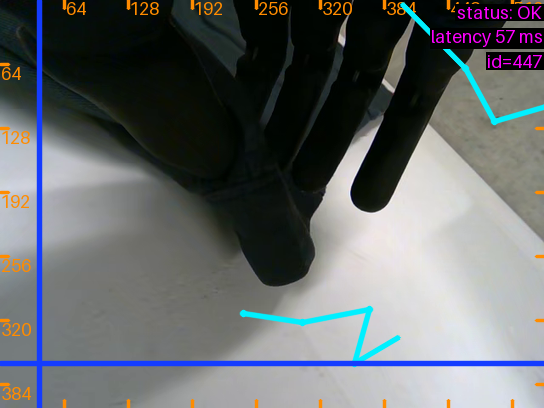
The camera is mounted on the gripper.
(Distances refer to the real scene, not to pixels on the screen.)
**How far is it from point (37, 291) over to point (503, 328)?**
278 millimetres.

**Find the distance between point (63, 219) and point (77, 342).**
41 millimetres.

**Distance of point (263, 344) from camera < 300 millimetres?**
Yes.

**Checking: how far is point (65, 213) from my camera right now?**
112 millimetres.

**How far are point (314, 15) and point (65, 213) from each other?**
106 millimetres.

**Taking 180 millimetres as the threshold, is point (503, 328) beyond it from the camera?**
Yes.

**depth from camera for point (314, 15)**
109 millimetres.

